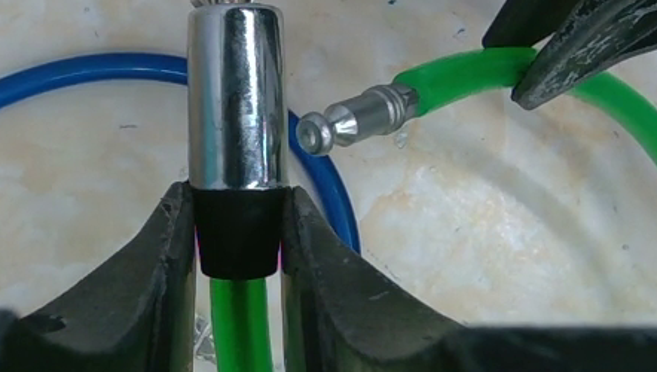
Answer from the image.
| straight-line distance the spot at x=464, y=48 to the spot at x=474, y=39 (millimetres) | 7 |
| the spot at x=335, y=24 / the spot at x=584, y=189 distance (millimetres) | 134 |
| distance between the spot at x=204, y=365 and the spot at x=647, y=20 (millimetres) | 199 |
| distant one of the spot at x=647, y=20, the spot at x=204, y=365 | spot at x=204, y=365 |
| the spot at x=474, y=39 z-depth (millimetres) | 302 |
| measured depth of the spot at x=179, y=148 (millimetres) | 271 |
